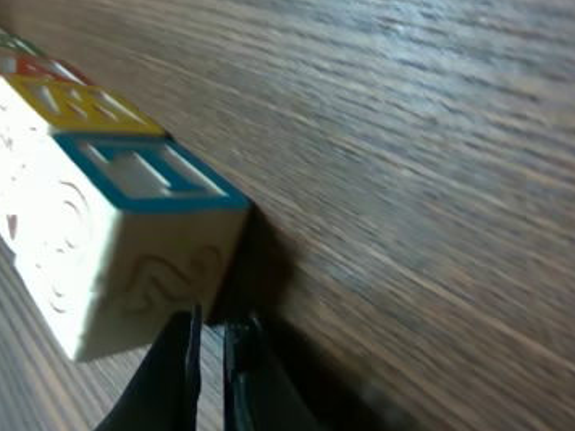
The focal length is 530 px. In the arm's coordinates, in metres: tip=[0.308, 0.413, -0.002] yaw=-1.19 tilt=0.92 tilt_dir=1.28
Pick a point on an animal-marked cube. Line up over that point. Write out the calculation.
Animal-marked cube: pixel (128, 221)
Spot straight below the gripper: (243, 326)
Error right in the image ≈ 0.003 m
Error up in the image ≈ 0.021 m
Image right, in the arm's axes = (cos(yaw), sin(yaw)) = (cos(-1.19), sin(-1.19)) = (0.372, -0.928)
Image up, in the arm's axes = (-sin(yaw), cos(yaw)) = (0.928, 0.372)
Move = error right × image right + error up × image up = 0.003 × (0.372, -0.928) + 0.021 × (0.928, 0.372) = (0.021, 0.005) m
Goal = tip + move = (0.308, 0.413) + (0.021, 0.005) = (0.329, 0.418) m
Distance to move = √(0.021² + 0.005²) = 0.022 m
Lined up before the move (within 0.02 m)? 0.022 ≥ 0.02, so no
